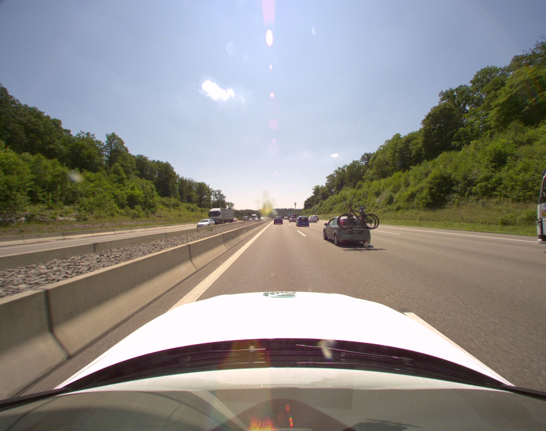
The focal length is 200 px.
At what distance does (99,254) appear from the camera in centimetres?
540

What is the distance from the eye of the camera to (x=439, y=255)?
732 cm

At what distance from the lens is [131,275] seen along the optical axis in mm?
3448

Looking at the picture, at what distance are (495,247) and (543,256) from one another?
5.92 ft

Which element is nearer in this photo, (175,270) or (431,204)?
(175,270)

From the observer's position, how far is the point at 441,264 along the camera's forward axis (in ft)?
19.6

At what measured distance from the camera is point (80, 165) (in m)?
52.9

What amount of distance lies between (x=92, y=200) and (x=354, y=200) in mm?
62884

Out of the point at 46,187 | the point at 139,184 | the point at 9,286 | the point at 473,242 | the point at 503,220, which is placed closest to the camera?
the point at 9,286

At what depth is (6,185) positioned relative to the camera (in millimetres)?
26305

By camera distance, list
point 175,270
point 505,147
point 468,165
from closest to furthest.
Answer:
1. point 175,270
2. point 505,147
3. point 468,165

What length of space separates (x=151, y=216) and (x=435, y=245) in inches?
2219

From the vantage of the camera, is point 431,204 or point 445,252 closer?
point 445,252

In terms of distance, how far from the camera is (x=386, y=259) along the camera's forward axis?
679 centimetres

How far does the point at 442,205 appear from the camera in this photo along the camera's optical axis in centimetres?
2689

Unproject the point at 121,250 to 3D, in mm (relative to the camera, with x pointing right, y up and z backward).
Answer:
(-4465, -1031, -5878)

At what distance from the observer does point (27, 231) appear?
23243mm

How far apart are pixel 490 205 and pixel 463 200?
12.8 ft

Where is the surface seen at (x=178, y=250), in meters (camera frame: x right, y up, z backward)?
(-2.47, -0.90, -5.13)

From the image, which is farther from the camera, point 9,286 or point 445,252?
point 445,252

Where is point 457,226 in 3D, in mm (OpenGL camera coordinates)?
(18707, -1247, -21113)

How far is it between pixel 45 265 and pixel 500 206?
30397mm

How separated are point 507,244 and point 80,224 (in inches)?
1783
